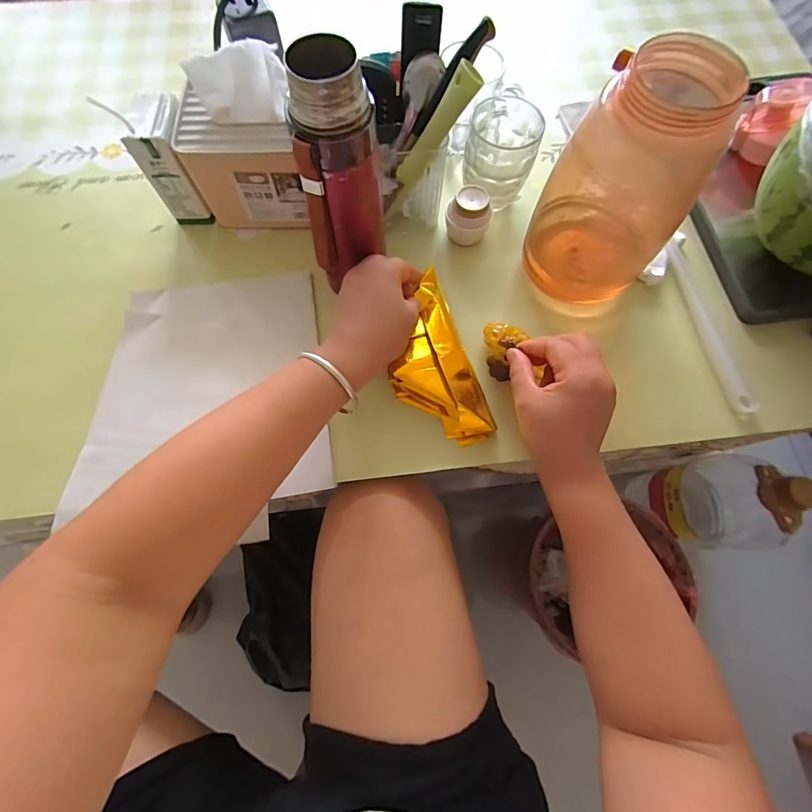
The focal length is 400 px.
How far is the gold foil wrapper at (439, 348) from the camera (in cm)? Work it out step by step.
Endpoints: (424, 272), (490, 435)
Physical size ≈ 17.6 cm
Apparent size = √((490 - 424)² + (435 - 272)²) = 176 px
Depth = focal length × physical size / apparent size = 400 × 17.6 / 176 = 40.0 cm
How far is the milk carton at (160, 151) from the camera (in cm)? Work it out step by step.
Endpoints: (144, 99), (181, 224)
Physical size ≈ 14.2 cm
Apparent size = √((181 - 144)² + (224 - 99)²) = 130 px
Depth = focal length × physical size / apparent size = 400 × 14.2 / 130 = 43.7 cm
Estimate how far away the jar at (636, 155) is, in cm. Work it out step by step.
Endpoints: (719, 41), (546, 300)
Physical size ≈ 27.7 cm
Apparent size = √((719 - 546)² + (300 - 41)²) = 311 px
Depth = focal length × physical size / apparent size = 400 × 27.7 / 311 = 35.6 cm
